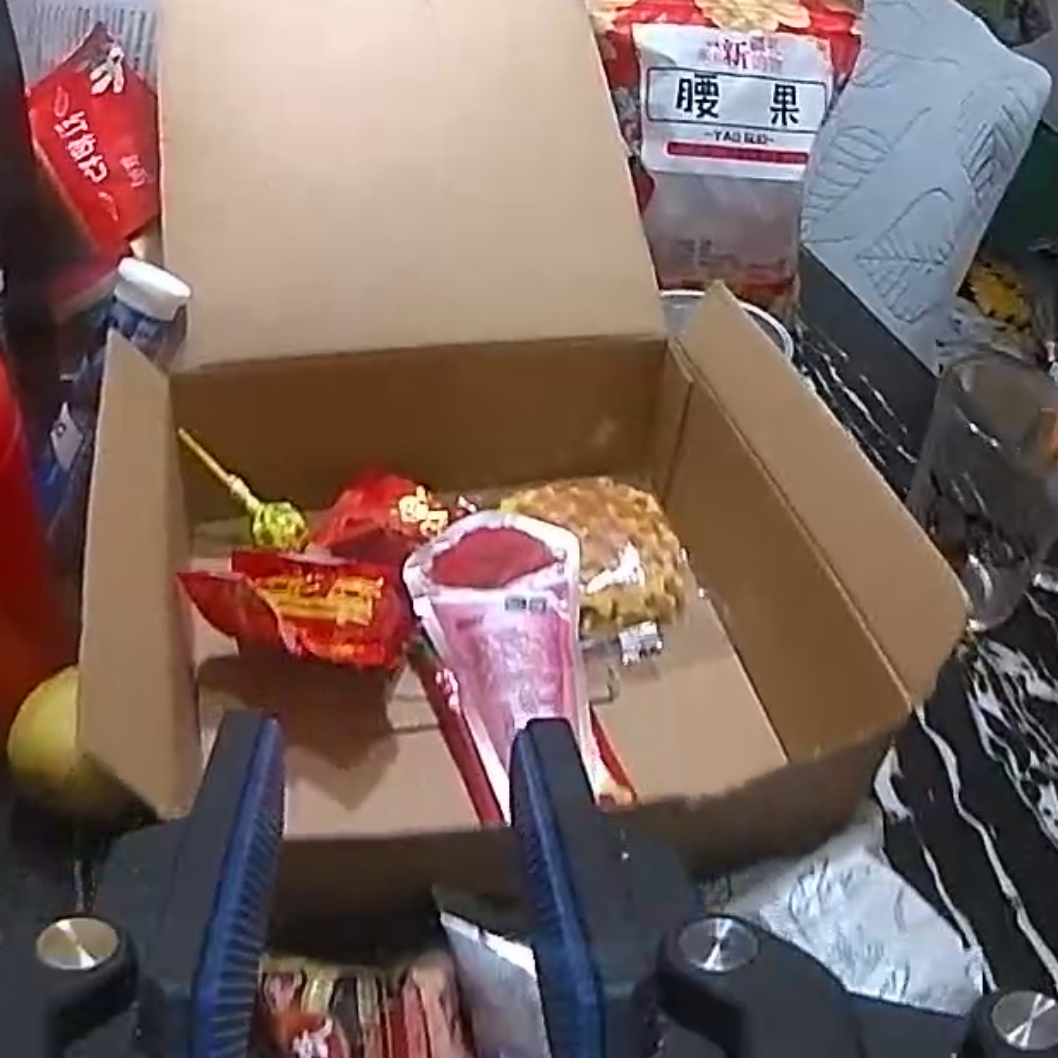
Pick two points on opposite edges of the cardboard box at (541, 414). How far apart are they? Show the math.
Actual span ≈ 27.7 cm
Endpoints: (100, 429), (820, 405)
Span in pixels = sqrt((820 - 100)^2 + (429 - 405)^2) = 720 px
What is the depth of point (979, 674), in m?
0.430
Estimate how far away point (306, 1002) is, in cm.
27.3
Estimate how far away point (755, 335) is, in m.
0.427
